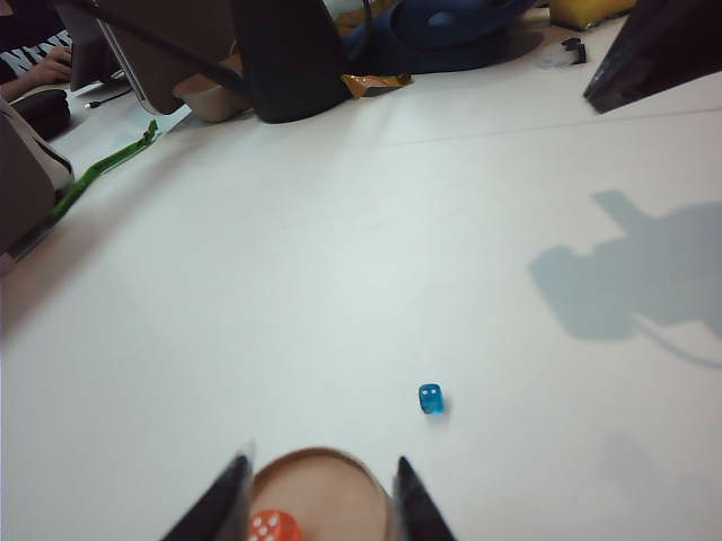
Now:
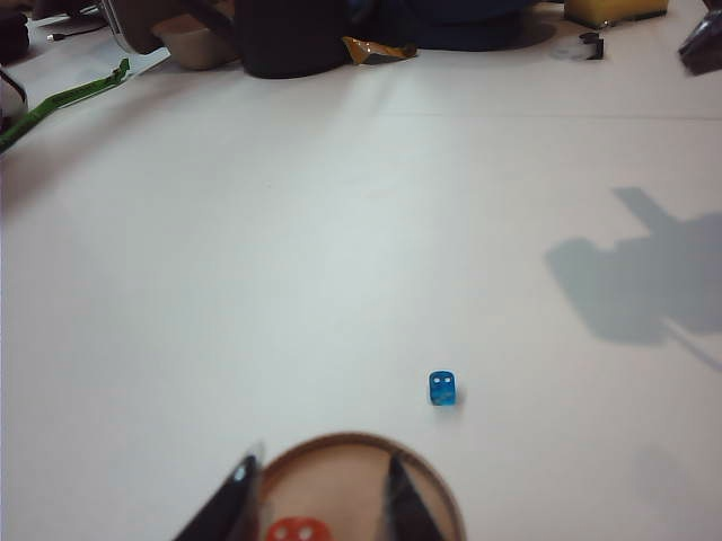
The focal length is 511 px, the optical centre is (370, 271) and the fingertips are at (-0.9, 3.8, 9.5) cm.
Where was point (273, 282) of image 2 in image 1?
[287, 313]
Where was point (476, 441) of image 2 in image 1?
[461, 442]
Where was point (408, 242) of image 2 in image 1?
[404, 266]
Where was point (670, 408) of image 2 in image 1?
[638, 398]
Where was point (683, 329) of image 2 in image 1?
[652, 323]
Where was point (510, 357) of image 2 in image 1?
[493, 365]
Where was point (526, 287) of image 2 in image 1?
[509, 298]
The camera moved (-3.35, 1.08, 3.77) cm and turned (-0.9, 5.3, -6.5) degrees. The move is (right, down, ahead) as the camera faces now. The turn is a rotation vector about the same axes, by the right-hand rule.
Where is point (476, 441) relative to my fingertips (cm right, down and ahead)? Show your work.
Same point in image 1: (461, 442)
Lens distortion: small
With the camera's turn undone = (461, 442) rotated by (0.9, -5.3, 6.5) degrees = (394, 438)
Parallax in x = 394 - 476 = -82 px
Pixels from centre = 394 - 370 = 24 px
Depth = (focal length * move right - pixels from centre * move ahead) / parallax = (511 * (-3.35) - 24 * 3.77) / (-82) = (-1711.85 - 90.48) / (-82) = -1802.33 / (-82) = 22.0 cm
Right of the camera = (x - centre x) * depth / focal length = (476 - 370) * 22.0 / 511 = 4.6 cm
Down from the camera = (y - centre y) * depth / focal length = (441 - 271) * 22.0 / 511 = 7.3 cm
From the fingertips = (right, down, depth) - fingertips = (4.6, 7.3, 22.0) - (-0.9, 3.8, 9.5) = (5.5, 3.5, 12.5) cm
Between the fingers? no
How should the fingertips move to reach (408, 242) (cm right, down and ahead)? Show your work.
Same point in image 1: (404, 266)
Lens distortion: small
With the camera's turn undone = (404, 266) rotated by (0.9, -5.3, 6.5) degrees = (358, 259)
Parallax in x = 358 - 408 = -50 px
Pixels from centre = 358 - 370 = -12 px
Depth = (focal length * move right - pixels from centre * move ahead) / parallax = (511 * (-3.35) - (-12) * 3.77) / (-50) = (-1711.85 - (-45.24)) / (-50) = -1666.61 / (-50) = 33.3 cm
Right of the camera = (x - centre x) * depth / focal length = (408 - 370) * 33.3 / 511 = 2.5 cm
Down from the camera = (y - centre y) * depth / focal length = (242 - 271) * 33.3 / 511 = -1.9 cm
From the fingertips = (right, down, depth) - fingertips = (2.5, -1.9, 33.3) - (-0.9, 3.8, 9.5) = (3.4, -5.7, 23.8) cm
Between the fingers? no
